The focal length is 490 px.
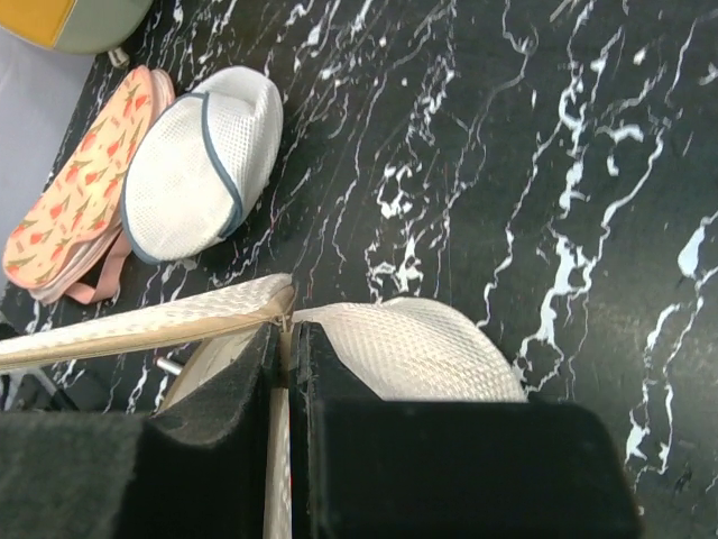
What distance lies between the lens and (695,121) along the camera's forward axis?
0.277 meters

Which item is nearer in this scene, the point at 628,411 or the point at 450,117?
the point at 628,411

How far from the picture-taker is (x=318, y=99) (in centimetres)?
42.5

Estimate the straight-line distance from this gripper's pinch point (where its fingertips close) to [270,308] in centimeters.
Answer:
1.4

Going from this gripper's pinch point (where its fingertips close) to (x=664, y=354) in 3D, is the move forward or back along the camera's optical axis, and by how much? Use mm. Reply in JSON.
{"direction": "forward", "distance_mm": 113}

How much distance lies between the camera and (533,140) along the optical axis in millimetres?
320

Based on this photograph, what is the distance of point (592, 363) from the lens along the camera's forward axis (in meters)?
0.276

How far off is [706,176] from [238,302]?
25.3 centimetres

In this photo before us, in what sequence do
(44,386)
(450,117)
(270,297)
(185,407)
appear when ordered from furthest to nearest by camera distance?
(44,386)
(450,117)
(270,297)
(185,407)

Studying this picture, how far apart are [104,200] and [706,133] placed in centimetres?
52.5

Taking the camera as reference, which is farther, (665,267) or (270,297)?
(665,267)

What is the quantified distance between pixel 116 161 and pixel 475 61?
15.78 inches

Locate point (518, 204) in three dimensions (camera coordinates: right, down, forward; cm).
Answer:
(9.9, -4.1, 31.6)

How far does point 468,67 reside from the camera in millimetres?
356

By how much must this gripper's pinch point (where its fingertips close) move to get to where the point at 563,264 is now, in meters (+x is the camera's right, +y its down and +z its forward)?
(0.140, -0.022, 0.147)

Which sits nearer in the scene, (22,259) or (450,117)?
(450,117)

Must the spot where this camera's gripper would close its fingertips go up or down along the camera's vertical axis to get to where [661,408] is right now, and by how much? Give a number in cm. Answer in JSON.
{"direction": "down", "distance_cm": 5.1}

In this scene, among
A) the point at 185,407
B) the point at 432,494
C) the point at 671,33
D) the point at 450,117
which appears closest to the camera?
the point at 432,494

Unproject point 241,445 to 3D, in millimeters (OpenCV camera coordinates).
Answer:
(-16, 23, 63)

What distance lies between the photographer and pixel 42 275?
54.4 cm

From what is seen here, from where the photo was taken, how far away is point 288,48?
0.459 m

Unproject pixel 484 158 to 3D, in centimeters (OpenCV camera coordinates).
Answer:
(8.3, -7.4, 33.4)

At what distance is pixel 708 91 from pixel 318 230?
0.257 m

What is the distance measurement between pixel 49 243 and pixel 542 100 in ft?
1.821

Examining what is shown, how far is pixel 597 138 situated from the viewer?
11.84 inches

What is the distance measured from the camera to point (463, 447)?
0.108 ft

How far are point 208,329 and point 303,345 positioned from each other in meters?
0.054
